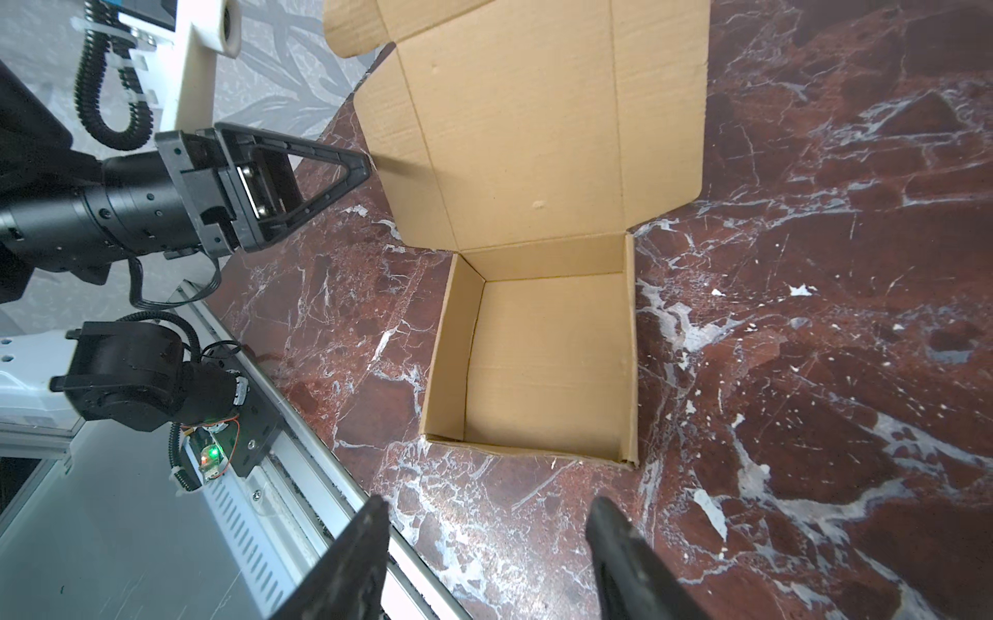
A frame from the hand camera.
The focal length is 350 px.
Operator: how far forward along the approach axis is the box located at (548, 354) relative to the finger tips
Robot: Estimated 19.3 centimeters.
Operator: lateral delta fingertips to the box located at (548, 354)
Robot: Maybe 6.0 centimeters to the right.
